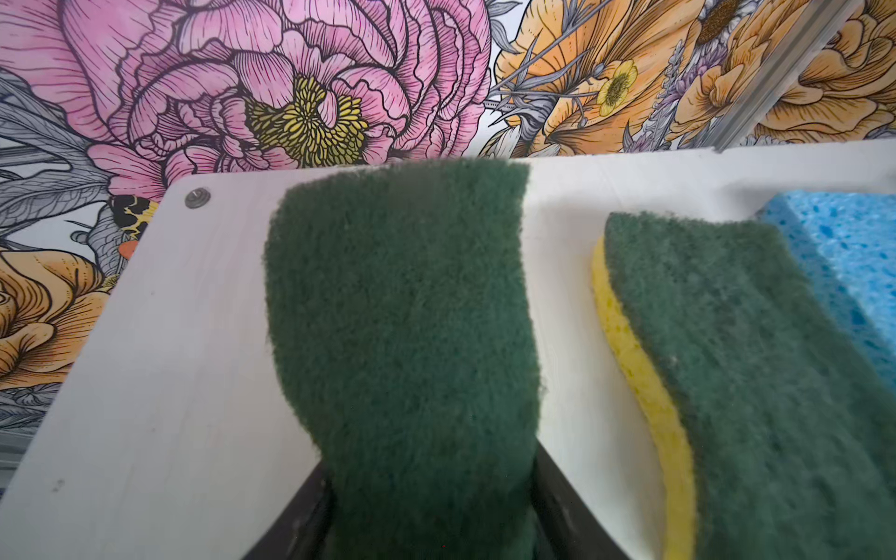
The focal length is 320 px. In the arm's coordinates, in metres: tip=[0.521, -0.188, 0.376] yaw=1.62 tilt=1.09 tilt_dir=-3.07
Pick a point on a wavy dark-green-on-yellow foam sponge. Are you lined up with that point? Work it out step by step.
Wavy dark-green-on-yellow foam sponge: at (742, 368)
Spot straight below the gripper: (435, 457)
Gap right in the image: about 0.090 m
Gap up in the image: about 0.018 m
Image right, in the arm's axes = (cos(yaw), sin(yaw)) = (cos(1.62), sin(1.62)) = (-0.049, 0.999)
Image up, in the arm's axes = (-sin(yaw), cos(yaw)) = (-0.999, -0.049)
Move = gap right * image right + gap up * image up = 0.090 * (-0.049, 0.999) + 0.018 * (-0.999, -0.049) = (-0.022, 0.089) m
New position = tip + move = (0.521, -0.188) + (-0.022, 0.089) = (0.499, -0.099) m
Distance to move = sqrt((-0.022)^2 + 0.089^2) = 0.092 m
Lined up (within 0.02 m)? 0.092 >= 0.02, so no
